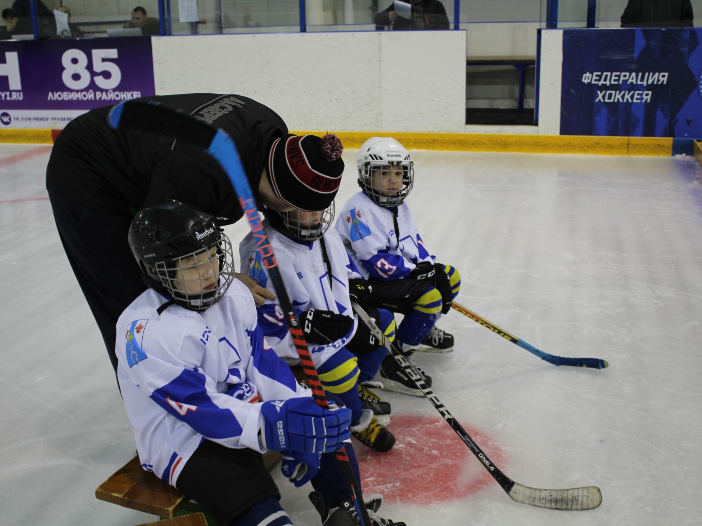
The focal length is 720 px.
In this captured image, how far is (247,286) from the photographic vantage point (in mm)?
1980

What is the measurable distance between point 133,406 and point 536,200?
3950 mm

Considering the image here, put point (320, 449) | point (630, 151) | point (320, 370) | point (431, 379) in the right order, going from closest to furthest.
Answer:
point (320, 449) → point (320, 370) → point (431, 379) → point (630, 151)

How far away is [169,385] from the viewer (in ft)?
4.85

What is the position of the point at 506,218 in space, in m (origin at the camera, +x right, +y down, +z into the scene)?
(0.99, -0.29, 4.59)

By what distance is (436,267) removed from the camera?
2637mm

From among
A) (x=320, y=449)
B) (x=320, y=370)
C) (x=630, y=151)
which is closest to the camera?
(x=320, y=449)

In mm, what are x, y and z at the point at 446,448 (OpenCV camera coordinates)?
(286, 558, 2172)

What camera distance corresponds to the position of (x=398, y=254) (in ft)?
8.61

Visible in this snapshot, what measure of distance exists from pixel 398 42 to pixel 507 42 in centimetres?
166

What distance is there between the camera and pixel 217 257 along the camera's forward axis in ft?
5.24

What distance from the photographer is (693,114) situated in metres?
6.35

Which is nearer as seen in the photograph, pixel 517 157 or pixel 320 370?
pixel 320 370

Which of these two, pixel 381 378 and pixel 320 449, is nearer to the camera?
pixel 320 449

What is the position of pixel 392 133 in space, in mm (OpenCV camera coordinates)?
(402, -1267, 7085)

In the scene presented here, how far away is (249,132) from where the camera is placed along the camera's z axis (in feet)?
6.04

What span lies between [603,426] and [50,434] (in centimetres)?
174

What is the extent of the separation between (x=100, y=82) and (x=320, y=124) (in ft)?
7.99

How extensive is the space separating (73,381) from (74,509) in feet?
2.61

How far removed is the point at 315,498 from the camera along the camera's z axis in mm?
1777

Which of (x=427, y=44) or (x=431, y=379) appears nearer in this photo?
(x=431, y=379)

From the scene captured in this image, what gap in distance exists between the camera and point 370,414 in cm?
214

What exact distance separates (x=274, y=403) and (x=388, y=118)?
5.86 m
